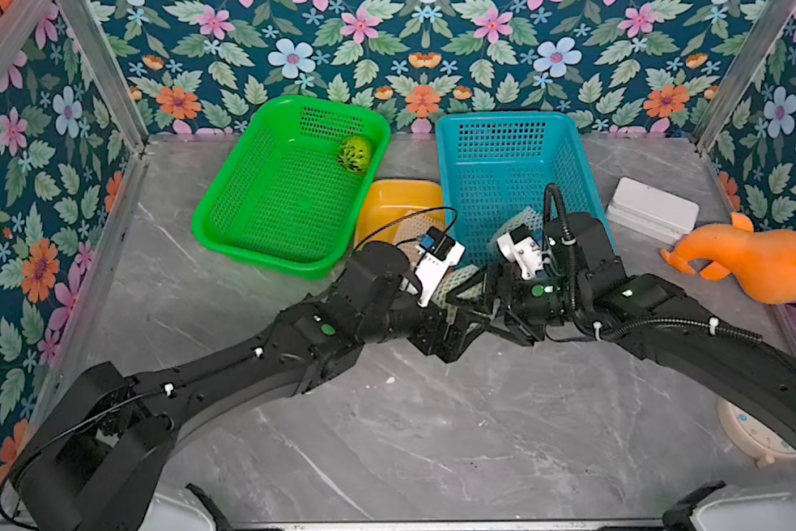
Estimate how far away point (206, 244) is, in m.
0.97
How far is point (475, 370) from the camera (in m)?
0.92
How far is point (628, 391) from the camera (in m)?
0.90
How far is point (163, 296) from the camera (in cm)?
100.2
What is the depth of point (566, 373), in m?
0.92
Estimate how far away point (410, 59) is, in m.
1.13
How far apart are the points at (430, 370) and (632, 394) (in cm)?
30.6
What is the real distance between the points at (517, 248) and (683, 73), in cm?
61.0
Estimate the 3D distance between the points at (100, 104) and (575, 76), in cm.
92.1
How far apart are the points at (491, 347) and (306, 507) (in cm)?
35.7
